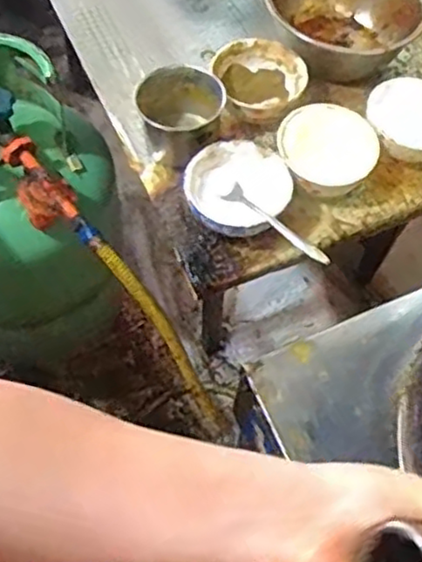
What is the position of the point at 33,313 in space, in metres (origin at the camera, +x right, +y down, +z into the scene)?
(-0.281, 0.048, 1.124)

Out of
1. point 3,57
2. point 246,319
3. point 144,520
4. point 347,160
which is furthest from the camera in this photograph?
point 246,319

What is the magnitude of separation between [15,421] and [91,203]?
2.334 feet

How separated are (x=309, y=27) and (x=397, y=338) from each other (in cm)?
44.2

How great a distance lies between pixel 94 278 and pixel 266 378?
1.625 ft

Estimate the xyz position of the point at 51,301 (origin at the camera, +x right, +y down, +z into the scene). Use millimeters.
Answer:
(-252, 28, 1114)

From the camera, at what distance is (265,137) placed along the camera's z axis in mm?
790

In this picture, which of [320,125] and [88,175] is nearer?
[320,125]

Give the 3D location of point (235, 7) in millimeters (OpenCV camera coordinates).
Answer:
(34, -376, 908)

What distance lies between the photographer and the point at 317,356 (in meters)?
0.722

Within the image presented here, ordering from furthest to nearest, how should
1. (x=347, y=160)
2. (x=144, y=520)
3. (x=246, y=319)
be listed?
(x=246, y=319), (x=347, y=160), (x=144, y=520)

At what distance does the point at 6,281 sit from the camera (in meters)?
1.034

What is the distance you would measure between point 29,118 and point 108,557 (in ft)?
2.519

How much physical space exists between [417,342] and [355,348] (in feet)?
0.216

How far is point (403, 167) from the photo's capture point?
0.786 metres

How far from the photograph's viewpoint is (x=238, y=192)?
73.3 centimetres

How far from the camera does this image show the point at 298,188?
73.3 centimetres

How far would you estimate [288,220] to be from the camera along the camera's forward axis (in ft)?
2.456

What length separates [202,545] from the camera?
0.345 meters

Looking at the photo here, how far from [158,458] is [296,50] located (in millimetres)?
589

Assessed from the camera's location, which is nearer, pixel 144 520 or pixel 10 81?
pixel 144 520

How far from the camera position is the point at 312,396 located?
2.386ft

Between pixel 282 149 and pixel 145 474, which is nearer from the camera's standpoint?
pixel 145 474
